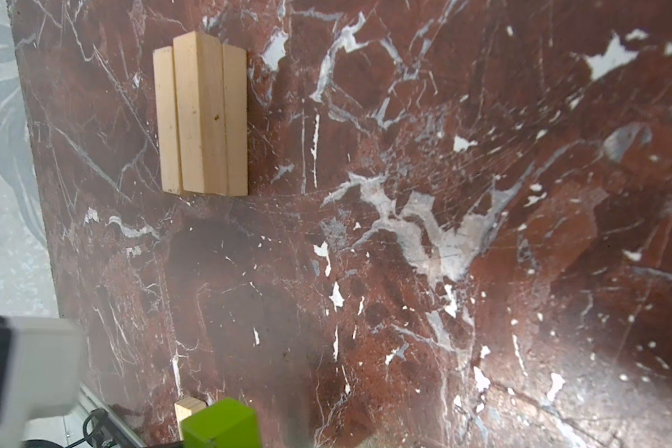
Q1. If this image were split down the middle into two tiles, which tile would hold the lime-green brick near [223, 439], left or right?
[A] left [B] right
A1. A

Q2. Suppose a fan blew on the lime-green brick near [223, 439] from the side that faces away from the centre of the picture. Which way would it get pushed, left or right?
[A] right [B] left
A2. A

